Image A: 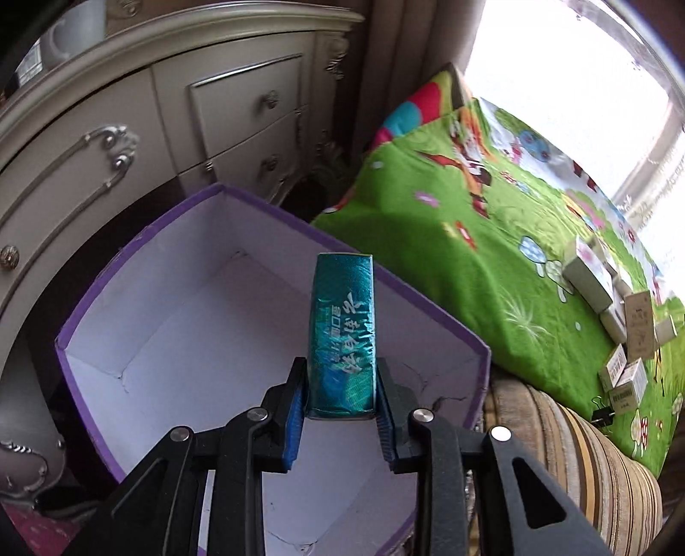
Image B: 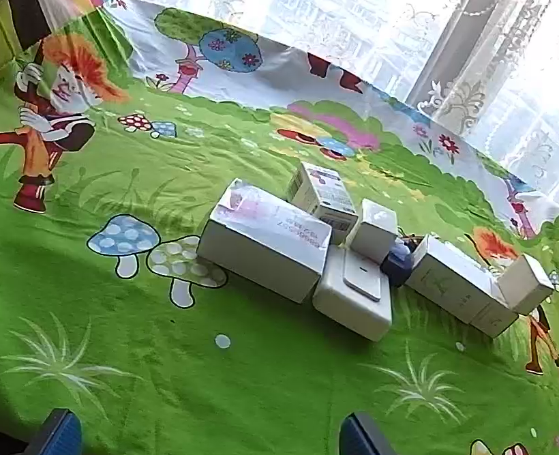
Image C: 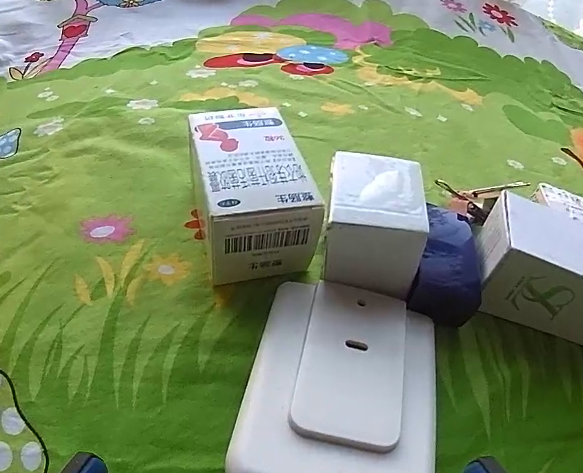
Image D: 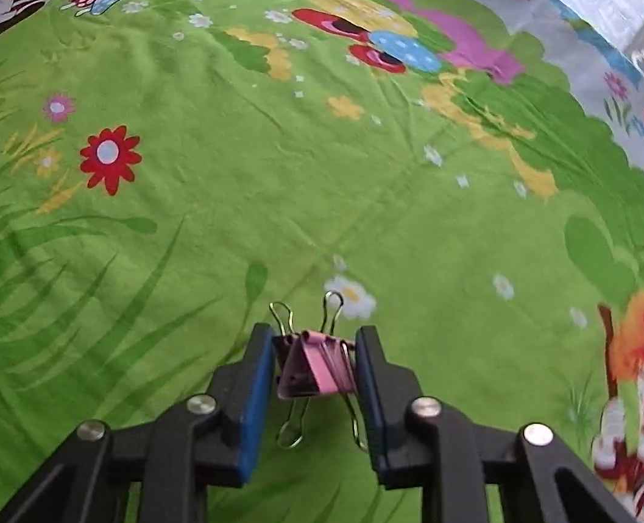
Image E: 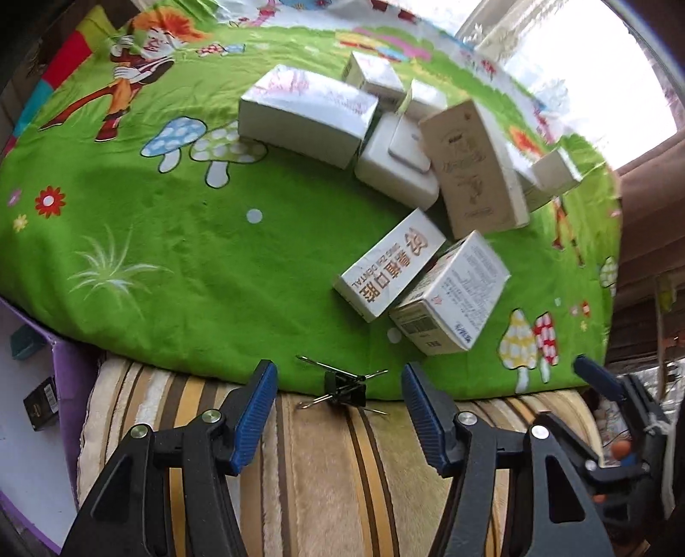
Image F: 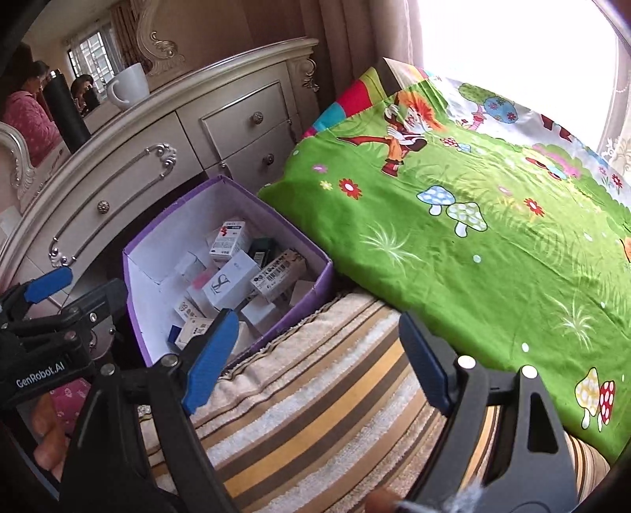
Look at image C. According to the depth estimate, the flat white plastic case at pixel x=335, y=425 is 11cm from the camera.
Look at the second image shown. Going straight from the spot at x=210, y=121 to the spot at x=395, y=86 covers 42cm.
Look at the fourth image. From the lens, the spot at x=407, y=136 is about 19cm away.
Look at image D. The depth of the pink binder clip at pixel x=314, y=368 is 11cm.
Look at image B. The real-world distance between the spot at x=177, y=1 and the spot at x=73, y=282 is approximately 55cm.
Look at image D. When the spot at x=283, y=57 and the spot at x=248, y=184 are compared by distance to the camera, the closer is the spot at x=248, y=184.
